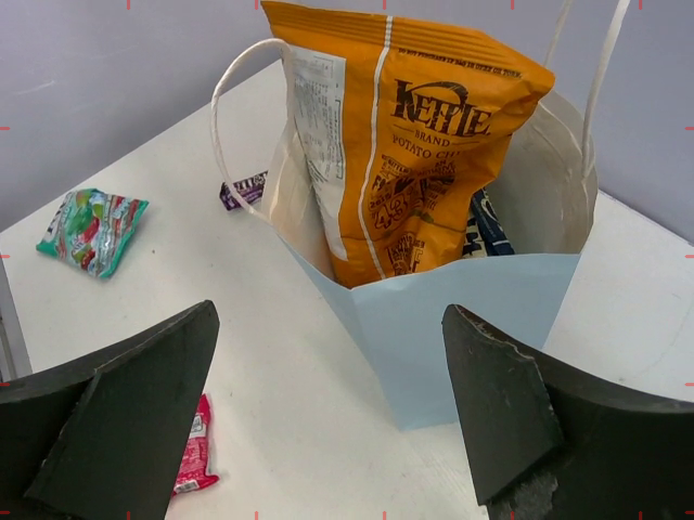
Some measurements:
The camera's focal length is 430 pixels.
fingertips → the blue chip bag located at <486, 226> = 20.2 centimetres.
